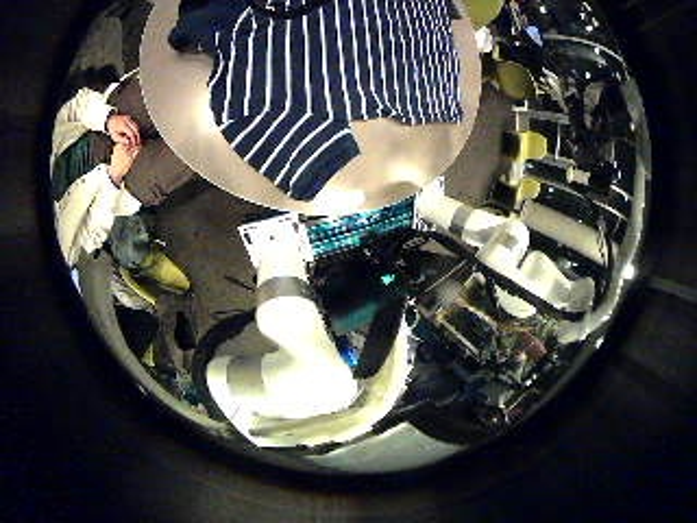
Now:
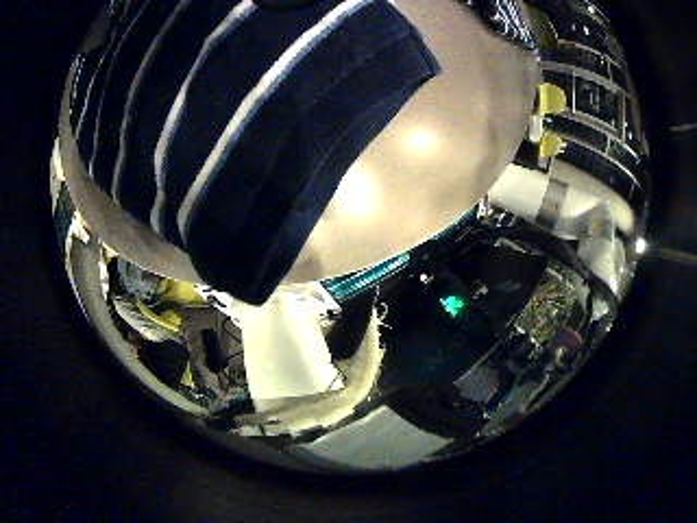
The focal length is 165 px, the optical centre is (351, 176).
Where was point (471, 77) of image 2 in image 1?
[380, 151]
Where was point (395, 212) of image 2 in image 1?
[343, 194]
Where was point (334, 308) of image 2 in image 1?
[311, 260]
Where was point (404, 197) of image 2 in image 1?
[346, 189]
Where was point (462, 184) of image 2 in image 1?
[375, 192]
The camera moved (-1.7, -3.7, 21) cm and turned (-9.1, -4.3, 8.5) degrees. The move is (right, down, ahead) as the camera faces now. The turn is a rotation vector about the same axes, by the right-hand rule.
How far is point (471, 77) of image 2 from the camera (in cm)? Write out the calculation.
Match in image 1: (380, 151)
Lens distortion: too large to triangulate
Depth ~ 8.8 cm
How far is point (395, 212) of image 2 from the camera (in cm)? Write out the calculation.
Match in image 1: (343, 194)
Lens distortion: small
Corrected for the turn = (343, 194) rotated by (9.1, 4.3, -8.5) degrees = (356, 168)
Disparity in y = 168 - 212 = -44 px
Pixels from centre = 168 - 176 = -8 px
Depth = (focal length * move down - pixels from centre * move ahead) / disparity = (165 * (-3.7) - (-8) * 21) / (-44) = (-610.5 - (-168)) / (-44) = -442.5 / (-44) = 10.1 cm
